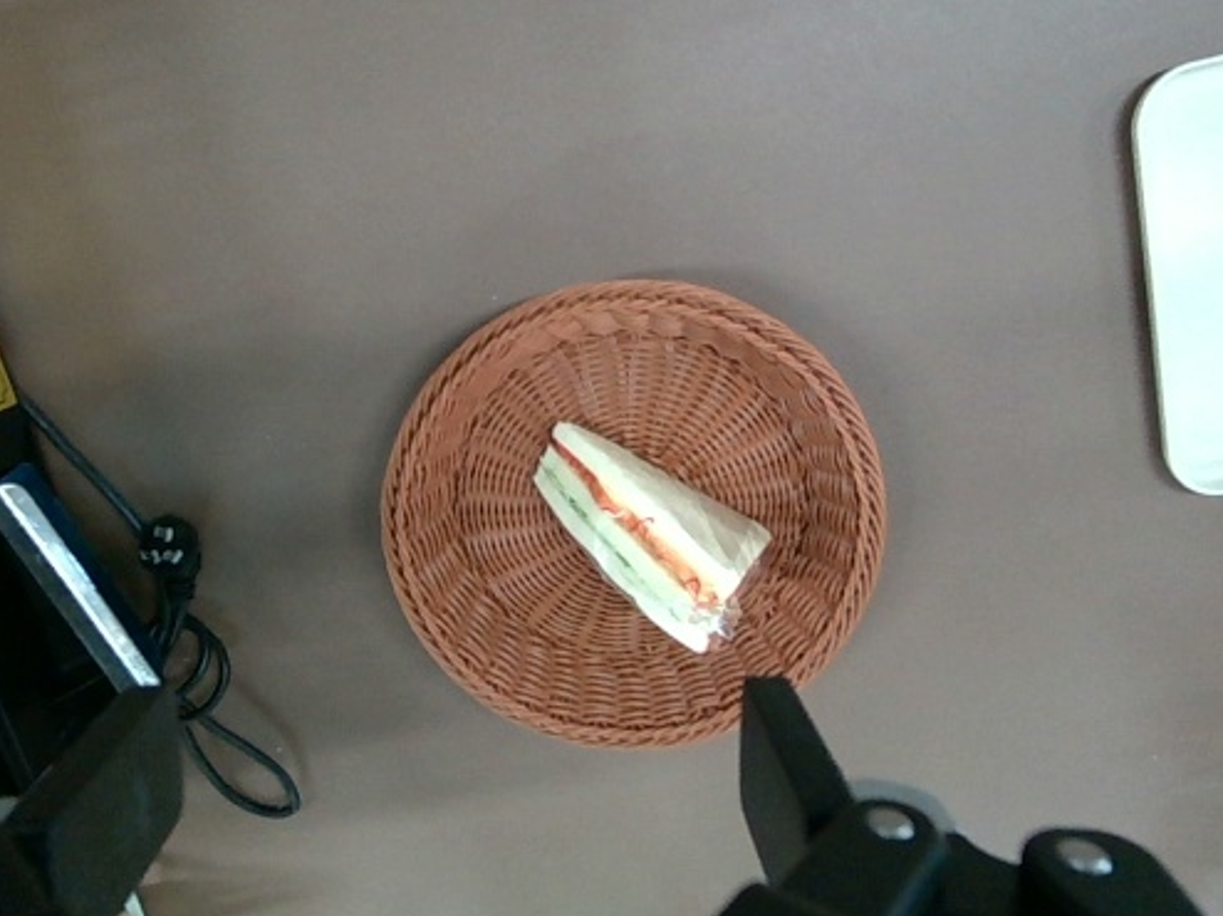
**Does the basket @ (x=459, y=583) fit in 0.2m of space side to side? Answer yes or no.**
no

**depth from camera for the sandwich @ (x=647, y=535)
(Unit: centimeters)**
52.8

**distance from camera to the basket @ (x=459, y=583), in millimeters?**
598

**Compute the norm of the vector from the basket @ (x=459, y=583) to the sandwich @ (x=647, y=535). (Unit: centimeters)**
13.9

